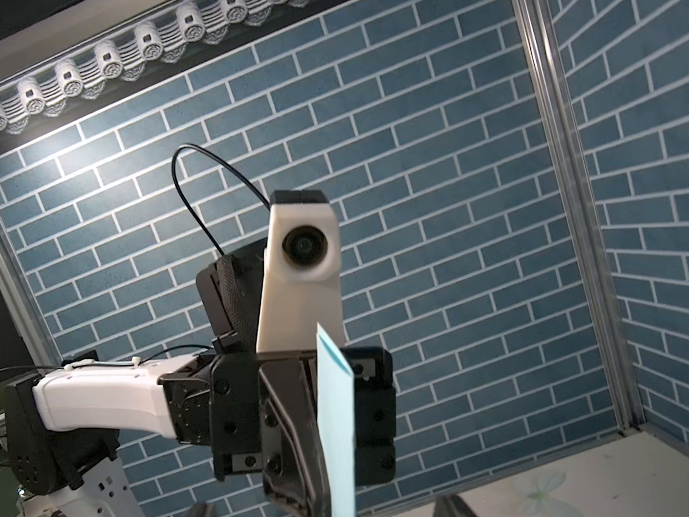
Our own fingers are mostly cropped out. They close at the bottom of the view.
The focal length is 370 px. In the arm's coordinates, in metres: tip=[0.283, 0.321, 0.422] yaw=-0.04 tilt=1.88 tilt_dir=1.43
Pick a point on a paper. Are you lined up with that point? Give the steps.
Paper: at (337, 442)
Going straight down, the gripper lands: below the picture
Offset right in the picture: about 0.007 m
Offset up in the picture: about 0.025 m
Picture right, in the arm's axes = (cos(yaw), sin(yaw)) = (cos(-0.04), sin(-0.04)) = (0.999, -0.040)
Picture up, in the arm's axes = (-sin(yaw), cos(yaw)) = (0.040, 0.999)
Move = offset right * picture right + offset up * picture up = 0.007 * (0.999, -0.040) + 0.025 * (0.040, 0.999) = (0.008, 0.025) m
New position = tip + move = (0.283, 0.321) + (0.008, 0.025) = (0.291, 0.346) m
Distance to move = sqrt(0.008^2 + 0.025^2) = 0.026 m
Lined up (within 0.02 m)? 0.026 >= 0.02, so no
